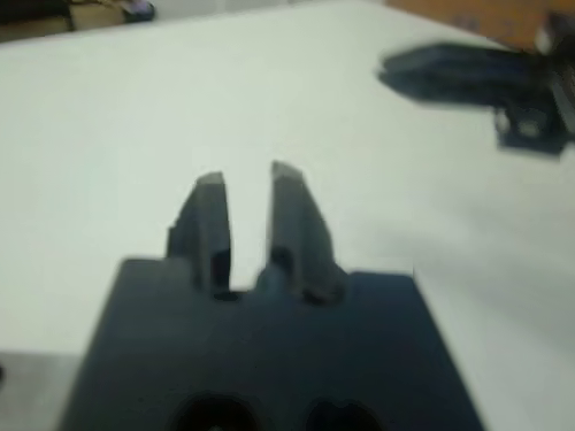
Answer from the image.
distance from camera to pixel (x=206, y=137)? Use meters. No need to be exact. 0.33 m
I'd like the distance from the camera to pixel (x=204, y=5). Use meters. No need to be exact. 2.24 m
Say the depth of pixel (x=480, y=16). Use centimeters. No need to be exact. 148 cm
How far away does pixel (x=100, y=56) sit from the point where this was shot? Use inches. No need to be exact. 17 in
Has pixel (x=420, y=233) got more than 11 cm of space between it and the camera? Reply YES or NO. YES
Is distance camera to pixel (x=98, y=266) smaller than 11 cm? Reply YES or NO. NO
